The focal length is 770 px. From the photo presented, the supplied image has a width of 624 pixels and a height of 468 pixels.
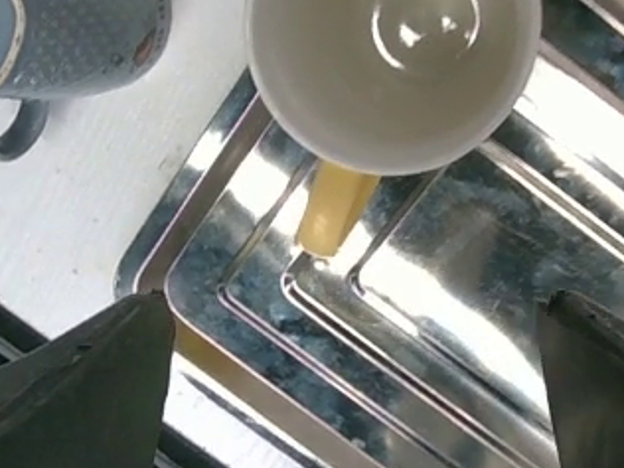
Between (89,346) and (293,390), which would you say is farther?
(293,390)

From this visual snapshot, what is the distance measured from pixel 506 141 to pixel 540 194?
26mm

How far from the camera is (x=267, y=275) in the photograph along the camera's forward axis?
1.150 feet

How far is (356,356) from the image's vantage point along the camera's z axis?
0.353 metres

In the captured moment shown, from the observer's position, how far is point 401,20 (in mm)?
300

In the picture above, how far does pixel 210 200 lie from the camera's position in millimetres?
343

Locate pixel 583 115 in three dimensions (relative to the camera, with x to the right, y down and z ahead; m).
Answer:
(0.108, -0.047, 0.298)

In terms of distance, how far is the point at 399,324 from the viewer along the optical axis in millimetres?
344

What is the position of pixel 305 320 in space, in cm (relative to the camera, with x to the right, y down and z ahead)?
(-0.3, 4.0, 35.3)

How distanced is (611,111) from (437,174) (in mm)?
73

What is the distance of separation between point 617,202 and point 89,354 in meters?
0.251

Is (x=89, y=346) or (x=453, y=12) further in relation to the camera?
(x=453, y=12)

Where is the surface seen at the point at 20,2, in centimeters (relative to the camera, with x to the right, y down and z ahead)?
(-9.1, -7.2, 24.4)

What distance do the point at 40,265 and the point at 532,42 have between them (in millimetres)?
267

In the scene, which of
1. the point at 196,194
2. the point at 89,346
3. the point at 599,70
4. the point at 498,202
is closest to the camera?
the point at 89,346

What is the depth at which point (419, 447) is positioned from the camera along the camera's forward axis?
36.1 centimetres

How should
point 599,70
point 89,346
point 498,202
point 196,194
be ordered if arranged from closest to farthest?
point 89,346 → point 599,70 → point 498,202 → point 196,194

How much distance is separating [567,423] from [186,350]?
26.4 cm

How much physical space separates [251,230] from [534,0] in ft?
0.596

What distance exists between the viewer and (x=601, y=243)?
1.025 feet

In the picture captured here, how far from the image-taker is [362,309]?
1.134 ft

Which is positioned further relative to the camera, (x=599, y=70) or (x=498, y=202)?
(x=498, y=202)

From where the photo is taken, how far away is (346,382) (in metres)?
0.359
